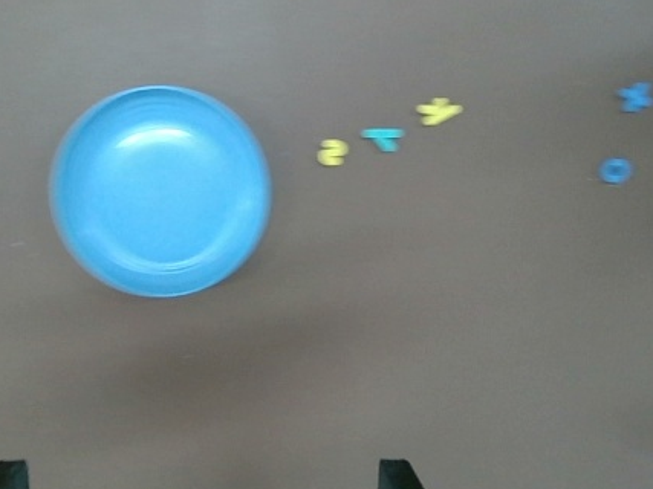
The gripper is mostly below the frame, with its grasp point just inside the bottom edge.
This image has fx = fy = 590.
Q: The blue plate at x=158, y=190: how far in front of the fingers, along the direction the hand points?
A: 41.2 centimeters
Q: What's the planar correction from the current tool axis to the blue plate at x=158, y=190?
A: 7.2 centimeters left; 8.3 centimeters up
